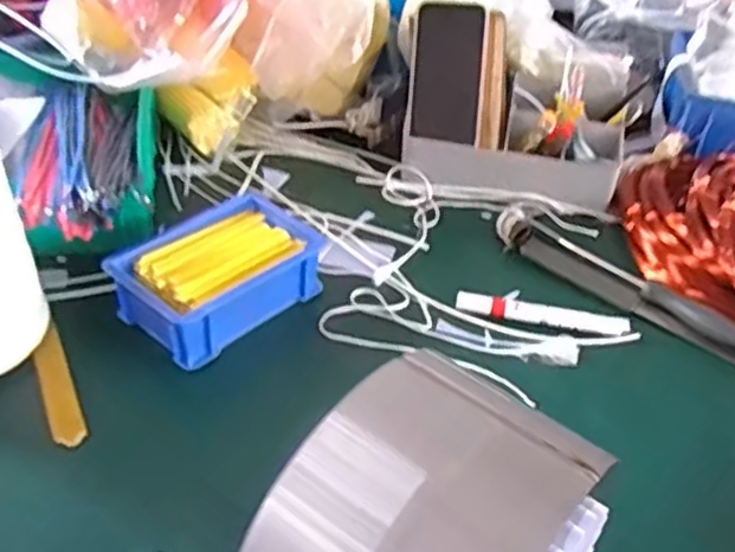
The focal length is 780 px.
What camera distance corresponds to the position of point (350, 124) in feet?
2.77

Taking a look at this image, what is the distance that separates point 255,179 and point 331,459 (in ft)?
1.71

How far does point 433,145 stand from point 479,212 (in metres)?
0.08

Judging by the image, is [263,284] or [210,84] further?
[210,84]

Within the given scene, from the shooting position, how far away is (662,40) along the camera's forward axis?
1.01m

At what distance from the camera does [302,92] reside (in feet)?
2.75

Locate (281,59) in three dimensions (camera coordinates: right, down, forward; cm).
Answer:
(-8.3, -21.5, 79.6)

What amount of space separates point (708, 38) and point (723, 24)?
2.4cm

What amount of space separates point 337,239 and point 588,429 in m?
0.29

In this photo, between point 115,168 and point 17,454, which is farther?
point 115,168

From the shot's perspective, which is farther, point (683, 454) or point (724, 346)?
point (724, 346)

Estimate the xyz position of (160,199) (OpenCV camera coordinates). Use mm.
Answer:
(-192, -72, 768)

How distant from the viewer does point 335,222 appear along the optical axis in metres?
0.75

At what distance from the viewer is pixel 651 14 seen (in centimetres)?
99.9

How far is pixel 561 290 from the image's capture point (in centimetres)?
69.5

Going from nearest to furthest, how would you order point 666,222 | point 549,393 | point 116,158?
point 549,393 < point 116,158 < point 666,222

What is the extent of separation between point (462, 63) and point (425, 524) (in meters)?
0.57

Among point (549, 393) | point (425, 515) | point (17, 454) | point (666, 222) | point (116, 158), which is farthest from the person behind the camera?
point (666, 222)

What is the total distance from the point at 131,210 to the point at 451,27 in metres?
0.35

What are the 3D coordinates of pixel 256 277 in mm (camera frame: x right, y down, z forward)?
(-82, 2, 608)

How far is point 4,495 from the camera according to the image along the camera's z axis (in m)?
0.52

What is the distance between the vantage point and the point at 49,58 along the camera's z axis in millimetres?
786

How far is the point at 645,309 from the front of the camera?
0.67 m
